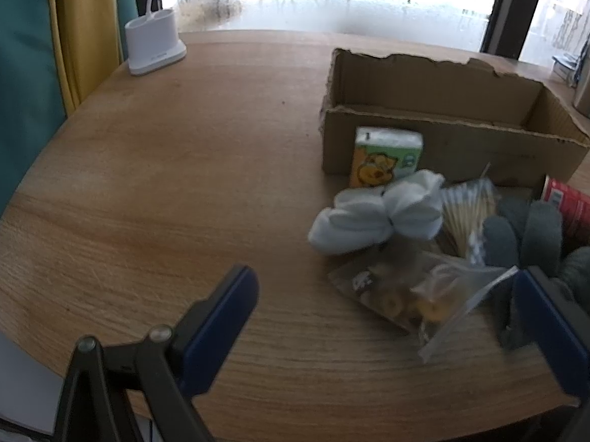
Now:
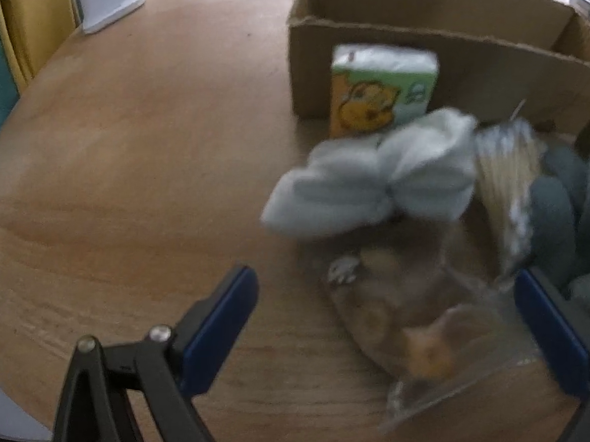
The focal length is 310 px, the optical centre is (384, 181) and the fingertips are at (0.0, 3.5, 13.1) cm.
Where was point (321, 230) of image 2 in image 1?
[348, 247]
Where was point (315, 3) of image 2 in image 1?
[340, 90]
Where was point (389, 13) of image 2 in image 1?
[394, 97]
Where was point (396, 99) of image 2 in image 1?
[395, 164]
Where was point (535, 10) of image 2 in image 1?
[510, 88]
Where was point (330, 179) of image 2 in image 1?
[353, 215]
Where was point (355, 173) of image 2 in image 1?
[369, 211]
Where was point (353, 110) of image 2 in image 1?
[367, 171]
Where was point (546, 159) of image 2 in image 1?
[500, 205]
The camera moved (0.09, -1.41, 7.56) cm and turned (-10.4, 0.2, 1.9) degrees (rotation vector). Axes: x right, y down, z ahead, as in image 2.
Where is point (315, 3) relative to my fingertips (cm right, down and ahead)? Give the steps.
Match in image 1: (340, 90)
Lens distortion: too large to triangulate
Depth ≈ 20.3 cm
Right of the camera ≈ -5.2 cm
Down from the camera ≈ -13.4 cm
From the fingertips = (right, down, depth) - fingertips = (-5.2, -13.4, 20.3) - (0.0, 3.5, 13.1) = (-5.2, -16.9, 7.2) cm
Would closing now pinch that exact spot? no
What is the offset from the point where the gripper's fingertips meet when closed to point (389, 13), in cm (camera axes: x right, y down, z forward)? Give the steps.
Match in image 1: (394, 97)
Lens distortion: too large to triangulate
Depth ≈ 23.0 cm
Right of the camera ≈ 0.4 cm
Down from the camera ≈ -13.9 cm
From the fingertips = (right, down, depth) - fingertips = (0.4, -13.9, 23.0) - (0.0, 3.5, 13.1) = (0.4, -17.4, 9.9) cm
Would closing now pinch that exact spot? no
